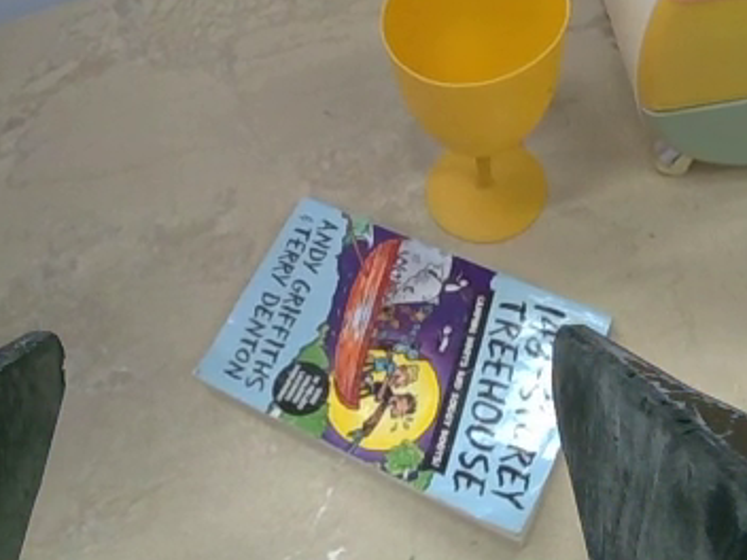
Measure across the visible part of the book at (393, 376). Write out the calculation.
Physical size ≈ 12.8 cm
Opposite edges: (358, 461), (445, 254)
Apparent size = √((445 - 358)² + (461 - 254)²) = 225 px
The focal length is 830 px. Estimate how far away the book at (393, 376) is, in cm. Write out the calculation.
Depth = focal length × physical size / apparent size = 830 × 12.8 / 225 = 47.2 cm
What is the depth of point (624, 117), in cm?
52.6
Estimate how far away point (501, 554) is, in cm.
42.0
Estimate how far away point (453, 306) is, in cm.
46.6
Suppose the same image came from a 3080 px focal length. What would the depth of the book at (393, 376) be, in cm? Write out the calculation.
Depth = focal length × physical size / apparent size = 3080 × 12.8 / 225 = 175.2 cm
